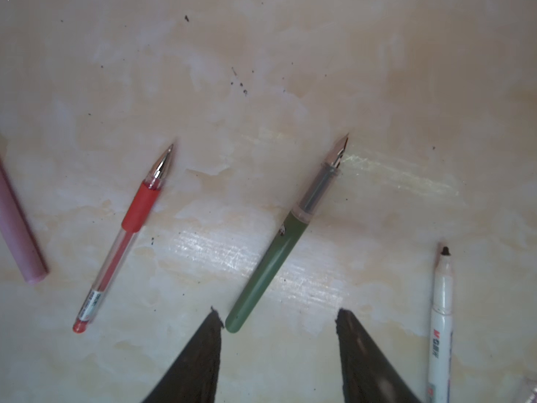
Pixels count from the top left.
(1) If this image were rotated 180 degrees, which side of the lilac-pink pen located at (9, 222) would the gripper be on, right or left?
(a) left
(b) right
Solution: a
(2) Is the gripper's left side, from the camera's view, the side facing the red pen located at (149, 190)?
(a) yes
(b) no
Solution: a
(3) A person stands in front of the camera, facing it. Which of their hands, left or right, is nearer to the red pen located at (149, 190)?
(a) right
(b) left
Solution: a
